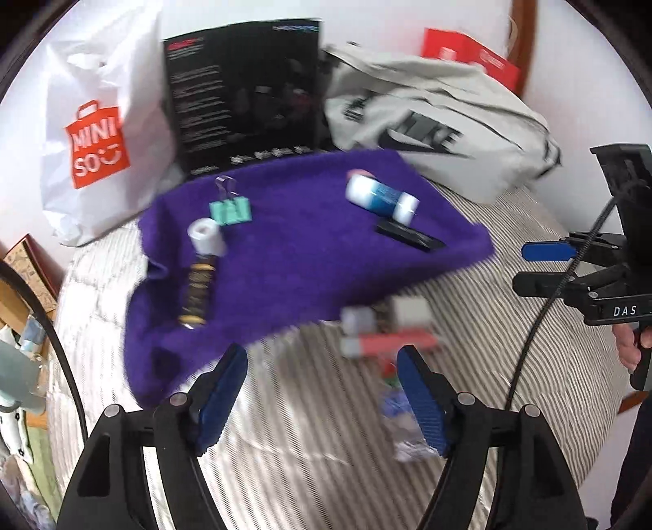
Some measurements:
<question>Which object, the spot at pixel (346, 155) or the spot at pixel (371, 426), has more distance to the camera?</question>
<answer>the spot at pixel (346, 155)</answer>
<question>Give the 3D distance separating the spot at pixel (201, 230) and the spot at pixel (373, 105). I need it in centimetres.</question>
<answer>29.8 centimeters</answer>
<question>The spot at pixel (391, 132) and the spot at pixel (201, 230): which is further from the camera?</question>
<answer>the spot at pixel (391, 132)</answer>
